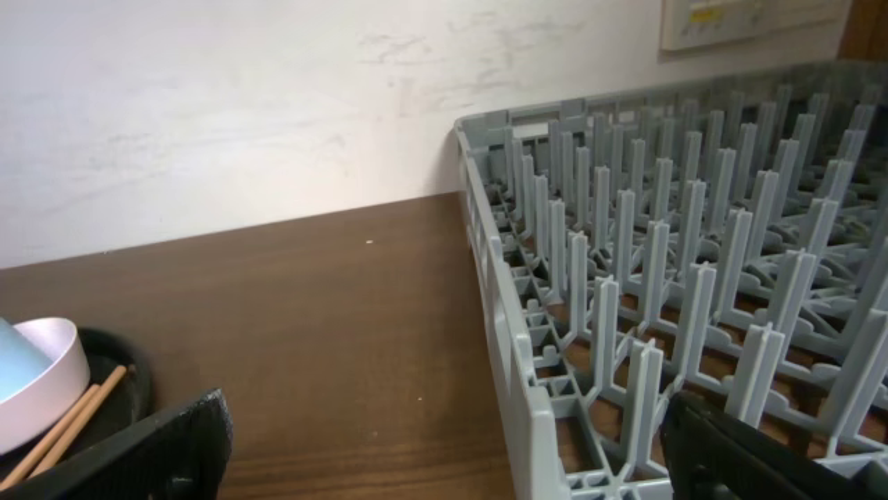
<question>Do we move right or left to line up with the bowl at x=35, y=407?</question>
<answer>Left</answer>
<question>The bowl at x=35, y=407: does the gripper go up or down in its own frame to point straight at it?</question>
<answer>Down</answer>
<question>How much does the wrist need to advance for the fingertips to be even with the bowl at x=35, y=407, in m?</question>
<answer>Approx. 0.167 metres</answer>
